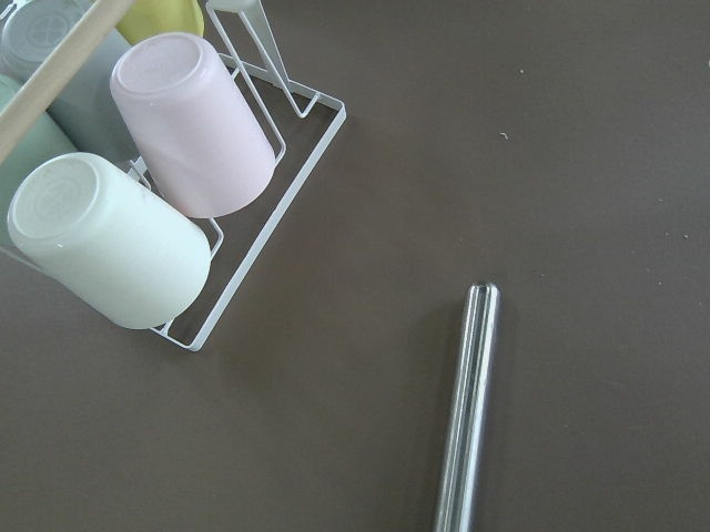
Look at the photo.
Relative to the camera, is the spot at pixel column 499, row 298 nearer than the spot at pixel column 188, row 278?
no
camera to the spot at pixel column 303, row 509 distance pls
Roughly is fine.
334 mm
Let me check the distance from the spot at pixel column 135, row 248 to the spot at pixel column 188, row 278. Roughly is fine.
40 mm
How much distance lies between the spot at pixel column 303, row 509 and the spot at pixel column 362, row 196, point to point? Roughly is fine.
227 mm
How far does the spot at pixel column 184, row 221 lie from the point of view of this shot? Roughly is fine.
294 mm
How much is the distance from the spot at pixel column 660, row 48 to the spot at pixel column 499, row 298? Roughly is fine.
255 mm
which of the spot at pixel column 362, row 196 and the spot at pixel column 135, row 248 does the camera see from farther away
the spot at pixel column 362, row 196
